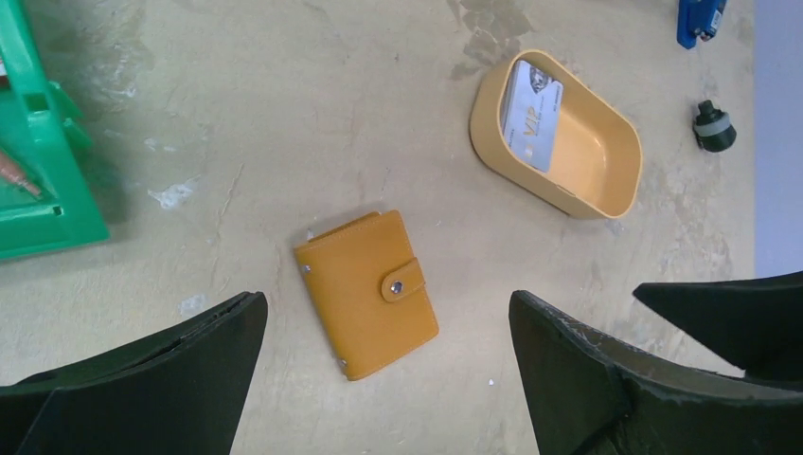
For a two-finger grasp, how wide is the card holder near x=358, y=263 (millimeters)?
80mm
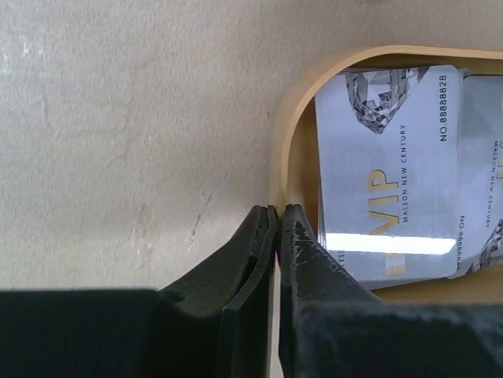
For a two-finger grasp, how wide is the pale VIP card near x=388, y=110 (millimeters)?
52mm
